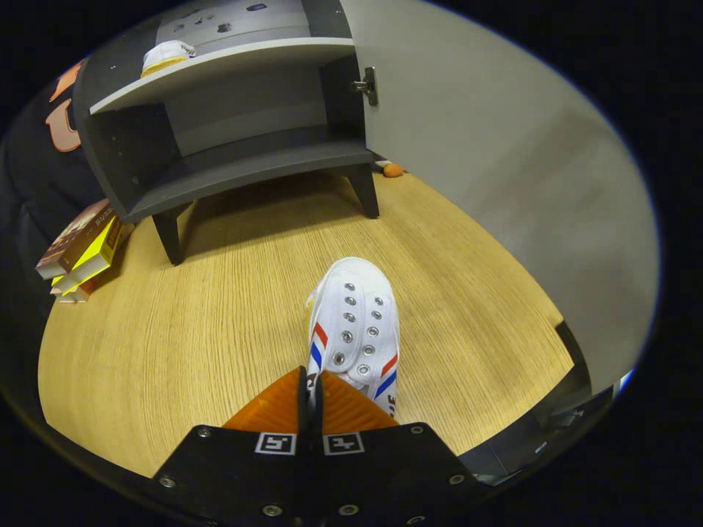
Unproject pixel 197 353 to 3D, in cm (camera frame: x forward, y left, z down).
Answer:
(17.7, 14.2, 9.8)

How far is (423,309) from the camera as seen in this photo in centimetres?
22.3

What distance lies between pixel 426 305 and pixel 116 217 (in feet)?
1.83

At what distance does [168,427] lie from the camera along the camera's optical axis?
11.4 cm

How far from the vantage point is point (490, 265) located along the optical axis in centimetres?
26.6

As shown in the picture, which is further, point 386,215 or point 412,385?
point 386,215

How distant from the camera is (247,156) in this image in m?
0.28

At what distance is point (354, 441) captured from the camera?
0.06 m

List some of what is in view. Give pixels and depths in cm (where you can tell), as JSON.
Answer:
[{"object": "grey shoe cabinet", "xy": [247, 165], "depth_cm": 25.0}, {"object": "wooden floor", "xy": [188, 329], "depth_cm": 19.5}, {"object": "white canvas shoe", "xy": [353, 322]}]

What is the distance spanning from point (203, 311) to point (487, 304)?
0.30 m

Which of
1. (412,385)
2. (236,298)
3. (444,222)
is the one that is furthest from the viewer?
(444,222)

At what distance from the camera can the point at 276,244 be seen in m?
0.29

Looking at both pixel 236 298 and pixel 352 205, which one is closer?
pixel 236 298

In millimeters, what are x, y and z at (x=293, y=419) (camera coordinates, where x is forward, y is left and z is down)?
(81, 22, 77)

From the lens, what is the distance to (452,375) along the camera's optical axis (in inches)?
6.75

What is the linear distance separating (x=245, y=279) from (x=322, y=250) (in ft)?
0.32

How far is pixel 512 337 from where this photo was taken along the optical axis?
0.633 feet

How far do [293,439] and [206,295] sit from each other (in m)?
0.22
